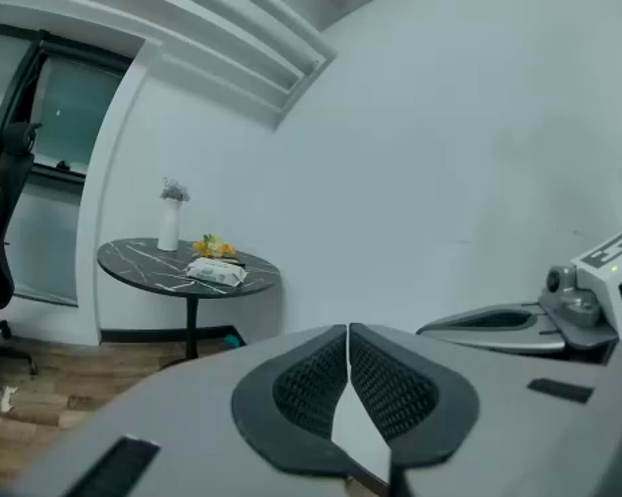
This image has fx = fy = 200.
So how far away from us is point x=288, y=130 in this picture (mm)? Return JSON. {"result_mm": 1223}
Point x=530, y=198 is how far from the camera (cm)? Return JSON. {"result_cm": 29.2}
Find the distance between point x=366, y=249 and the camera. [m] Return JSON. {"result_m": 0.668}
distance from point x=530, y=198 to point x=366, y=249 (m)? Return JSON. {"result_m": 0.501}
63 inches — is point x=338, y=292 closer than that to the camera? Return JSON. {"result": true}
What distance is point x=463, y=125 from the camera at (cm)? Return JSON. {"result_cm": 42.0}
